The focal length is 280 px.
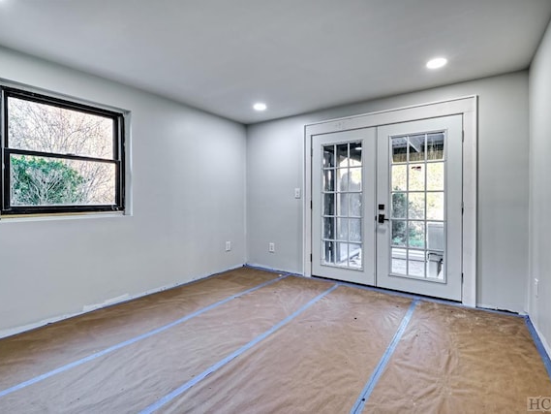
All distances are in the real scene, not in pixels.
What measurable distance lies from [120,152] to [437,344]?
12.0ft

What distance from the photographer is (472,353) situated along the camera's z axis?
2.12 meters

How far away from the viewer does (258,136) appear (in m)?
4.70

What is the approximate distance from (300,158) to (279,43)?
6.61ft

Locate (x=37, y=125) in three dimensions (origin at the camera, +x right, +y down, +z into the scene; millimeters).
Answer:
(-2199, -752, 2676)

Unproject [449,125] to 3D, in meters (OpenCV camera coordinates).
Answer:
(1.92, -0.90, 3.10)

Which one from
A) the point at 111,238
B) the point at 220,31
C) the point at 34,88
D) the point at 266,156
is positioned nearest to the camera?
the point at 220,31

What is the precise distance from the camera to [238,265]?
4.76 metres

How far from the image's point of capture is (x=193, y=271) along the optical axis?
403 cm

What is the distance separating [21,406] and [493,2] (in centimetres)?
376

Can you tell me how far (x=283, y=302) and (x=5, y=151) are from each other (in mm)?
2922

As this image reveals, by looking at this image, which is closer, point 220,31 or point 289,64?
point 220,31

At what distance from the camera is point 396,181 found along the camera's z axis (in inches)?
135

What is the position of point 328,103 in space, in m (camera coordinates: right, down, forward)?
(0.71, -1.38, 3.77)

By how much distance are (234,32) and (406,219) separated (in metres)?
2.67

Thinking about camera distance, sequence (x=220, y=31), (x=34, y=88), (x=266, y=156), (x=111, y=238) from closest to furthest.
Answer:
(x=220, y=31) → (x=34, y=88) → (x=111, y=238) → (x=266, y=156)

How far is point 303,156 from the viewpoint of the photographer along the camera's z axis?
4.20 metres

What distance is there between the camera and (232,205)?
4.64 metres

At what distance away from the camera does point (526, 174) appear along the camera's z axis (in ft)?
8.97

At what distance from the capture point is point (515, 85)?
9.11 feet

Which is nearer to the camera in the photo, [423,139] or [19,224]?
[19,224]

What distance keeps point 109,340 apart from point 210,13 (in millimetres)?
2623

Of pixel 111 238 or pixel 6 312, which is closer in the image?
pixel 6 312
